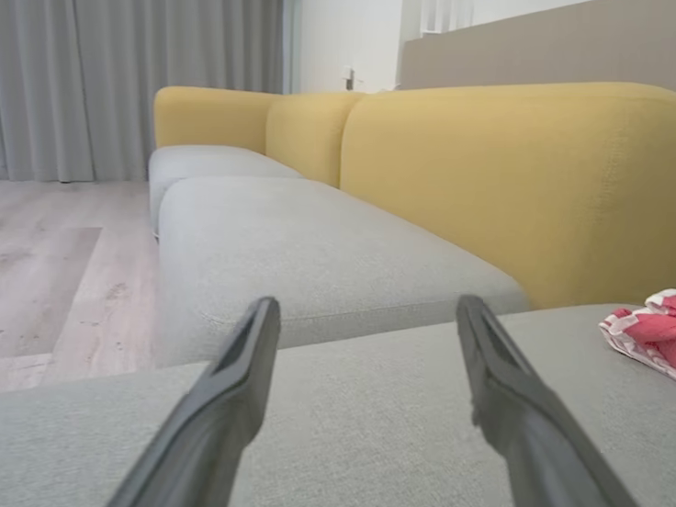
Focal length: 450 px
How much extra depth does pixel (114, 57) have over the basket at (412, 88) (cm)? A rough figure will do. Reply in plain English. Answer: I don't see any basket in this image.
I'm trying to figure out how much farther back pixel (243, 109) is than pixel (381, 224). Any idea (cm)? A rough figure will do. Reply in plain English. Answer: 165 cm behind.
Point to a yellow backrest. Answer: (531, 191)
Estimate the camera's range to pixel (609, 228). Report lengths in cm. A rough figure will do. Reply in plain English. Answer: Estimated at 68 cm.
